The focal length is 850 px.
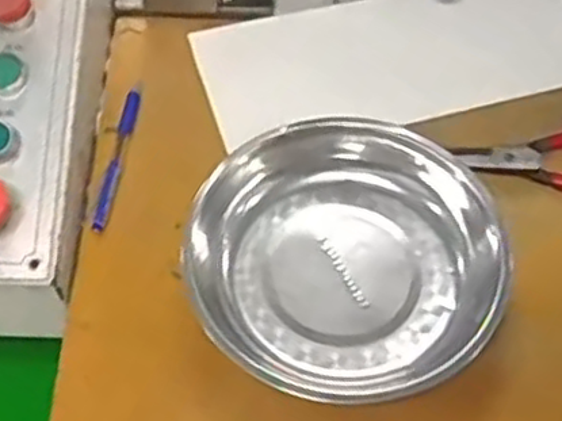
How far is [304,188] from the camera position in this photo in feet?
1.96

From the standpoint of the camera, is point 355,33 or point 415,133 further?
point 355,33

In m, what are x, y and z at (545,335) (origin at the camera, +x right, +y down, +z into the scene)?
(0.169, 0.080, 0.554)

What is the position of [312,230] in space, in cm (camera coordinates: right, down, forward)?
(2.1, 1.4, 59.0)

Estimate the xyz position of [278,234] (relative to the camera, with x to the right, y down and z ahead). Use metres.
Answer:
(-0.002, 0.017, 0.587)

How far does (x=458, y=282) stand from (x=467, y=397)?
72 mm

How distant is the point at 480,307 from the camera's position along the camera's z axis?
527 mm

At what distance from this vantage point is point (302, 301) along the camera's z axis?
56.7 centimetres

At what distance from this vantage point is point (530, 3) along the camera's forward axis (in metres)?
0.71

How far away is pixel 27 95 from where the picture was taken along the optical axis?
1.917 ft

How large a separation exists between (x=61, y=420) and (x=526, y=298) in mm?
308

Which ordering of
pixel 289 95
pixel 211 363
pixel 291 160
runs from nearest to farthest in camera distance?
pixel 211 363, pixel 291 160, pixel 289 95

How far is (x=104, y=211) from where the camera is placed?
59.5 cm

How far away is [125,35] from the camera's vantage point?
67.8 cm

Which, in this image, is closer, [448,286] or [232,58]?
[448,286]

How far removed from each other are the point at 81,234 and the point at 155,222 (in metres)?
0.05

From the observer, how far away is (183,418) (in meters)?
0.52

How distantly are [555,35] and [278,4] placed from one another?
0.754 feet

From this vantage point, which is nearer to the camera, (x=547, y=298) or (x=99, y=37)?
(x=547, y=298)

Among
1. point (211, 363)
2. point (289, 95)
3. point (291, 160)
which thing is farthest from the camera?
point (289, 95)

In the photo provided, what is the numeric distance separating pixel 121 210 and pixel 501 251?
25.9cm

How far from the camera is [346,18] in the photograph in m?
0.68

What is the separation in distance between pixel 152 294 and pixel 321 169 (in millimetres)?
145
